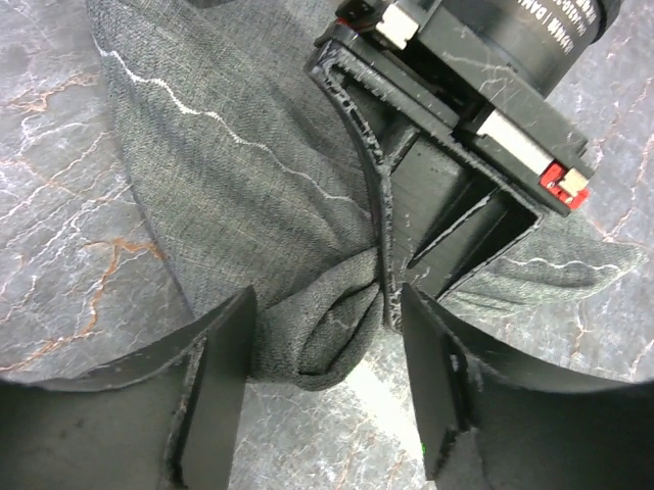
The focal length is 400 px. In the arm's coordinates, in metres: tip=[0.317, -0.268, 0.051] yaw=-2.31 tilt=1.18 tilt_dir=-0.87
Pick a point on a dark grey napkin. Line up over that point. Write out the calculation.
Dark grey napkin: pixel (239, 155)
Going straight down, the gripper lands at: (325, 297)
Error right in the picture ≈ -0.035 m
Error up in the picture ≈ 0.060 m
Picture right, in the arm's axes = (cos(yaw), sin(yaw)) = (cos(-2.31), sin(-2.31)) = (-0.674, -0.739)
Picture up, in the arm's axes = (-sin(yaw), cos(yaw)) = (0.739, -0.674)
Move = error right × picture right + error up × picture up = -0.035 × (-0.674, -0.739) + 0.060 × (0.739, -0.674) = (0.068, -0.015) m
New position = tip + move = (0.317, -0.268) + (0.068, -0.015) = (0.385, -0.283) m
Length of the move = √(0.068² + (-0.015)²) = 0.070 m
Lined up already (within 0.02 m)? 0.070 ≥ 0.02, so no
